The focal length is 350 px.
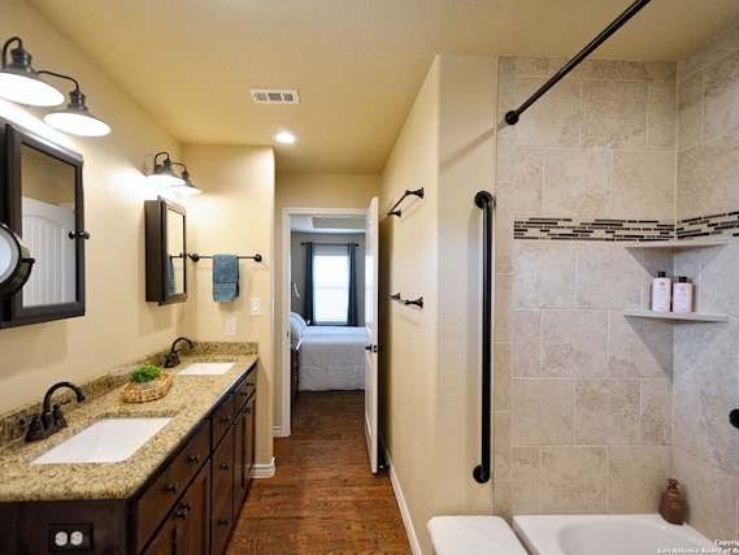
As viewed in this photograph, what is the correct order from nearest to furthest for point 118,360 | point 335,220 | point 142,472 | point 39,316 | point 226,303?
point 142,472 < point 39,316 < point 118,360 < point 226,303 < point 335,220

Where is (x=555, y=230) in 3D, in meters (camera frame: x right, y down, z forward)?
(0.84, -0.21, 1.63)

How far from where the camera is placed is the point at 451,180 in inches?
62.3

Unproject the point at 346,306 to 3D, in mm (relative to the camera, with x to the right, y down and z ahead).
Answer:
(-486, 568, 6898)

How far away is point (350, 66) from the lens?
5.54 ft

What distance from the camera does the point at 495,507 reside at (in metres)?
1.60

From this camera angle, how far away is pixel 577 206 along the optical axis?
165 cm

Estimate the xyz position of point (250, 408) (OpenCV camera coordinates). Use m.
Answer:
(-0.84, 0.91, 2.39)

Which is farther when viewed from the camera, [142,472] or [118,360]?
[118,360]

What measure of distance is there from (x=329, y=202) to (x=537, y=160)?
6.97ft

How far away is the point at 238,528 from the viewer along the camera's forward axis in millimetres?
2074

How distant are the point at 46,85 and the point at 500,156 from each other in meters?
1.72

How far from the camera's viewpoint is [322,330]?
18.3 ft

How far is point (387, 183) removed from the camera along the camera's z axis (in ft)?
9.94

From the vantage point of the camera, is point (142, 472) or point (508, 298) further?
point (508, 298)

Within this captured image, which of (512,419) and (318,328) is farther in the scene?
(318,328)

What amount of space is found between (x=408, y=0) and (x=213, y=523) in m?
2.41

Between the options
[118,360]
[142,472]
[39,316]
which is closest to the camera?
[142,472]

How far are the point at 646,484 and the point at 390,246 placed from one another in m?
2.08

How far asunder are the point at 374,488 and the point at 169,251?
220cm

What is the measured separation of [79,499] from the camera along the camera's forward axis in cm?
94

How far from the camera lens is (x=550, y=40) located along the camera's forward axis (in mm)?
1534

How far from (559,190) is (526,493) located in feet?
4.55
